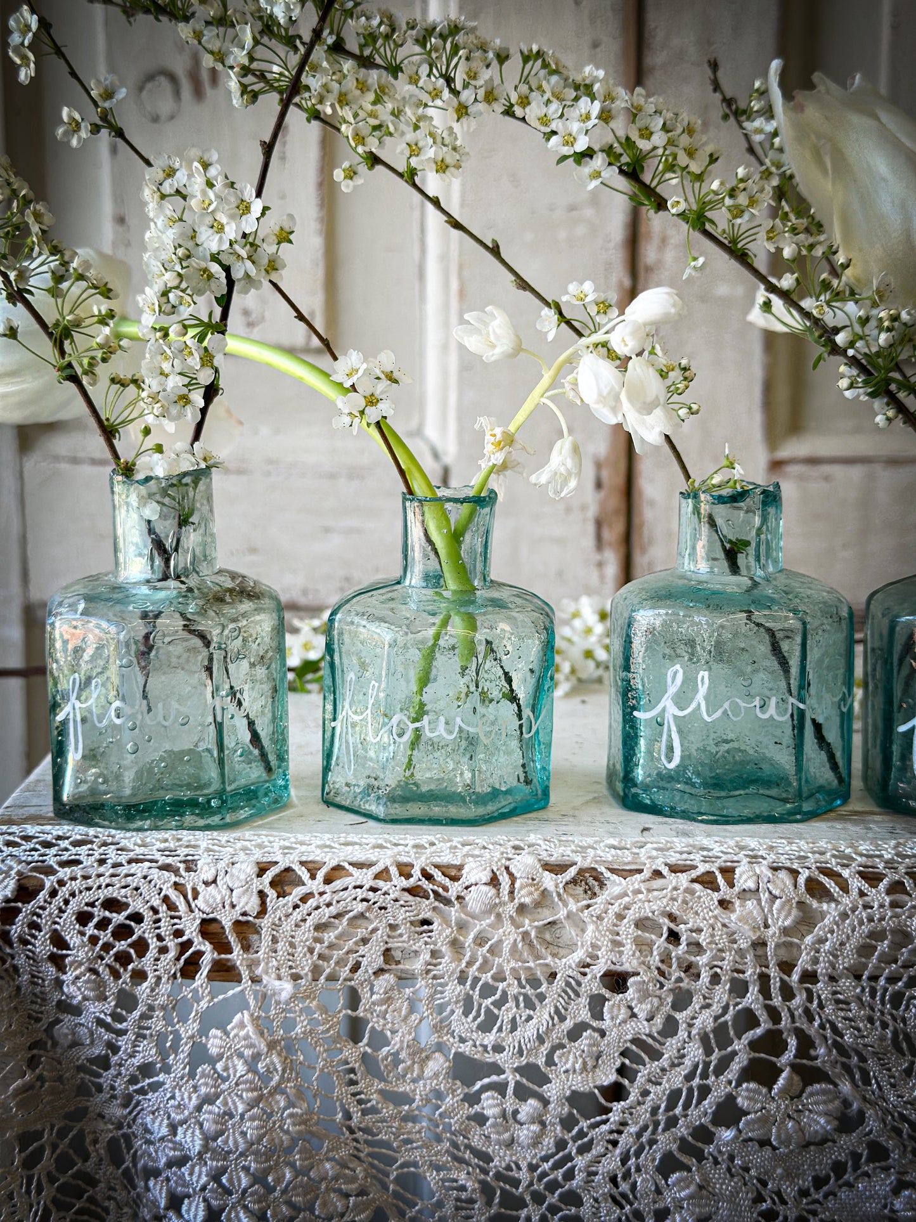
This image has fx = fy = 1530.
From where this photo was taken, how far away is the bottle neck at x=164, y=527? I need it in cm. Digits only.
28.3

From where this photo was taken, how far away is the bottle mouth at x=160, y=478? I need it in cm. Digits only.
27.8

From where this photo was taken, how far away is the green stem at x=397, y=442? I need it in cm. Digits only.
28.8

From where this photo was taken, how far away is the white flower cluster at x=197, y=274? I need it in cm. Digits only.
26.5

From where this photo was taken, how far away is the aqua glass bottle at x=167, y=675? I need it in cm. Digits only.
27.9

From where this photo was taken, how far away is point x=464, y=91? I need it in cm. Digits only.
28.3

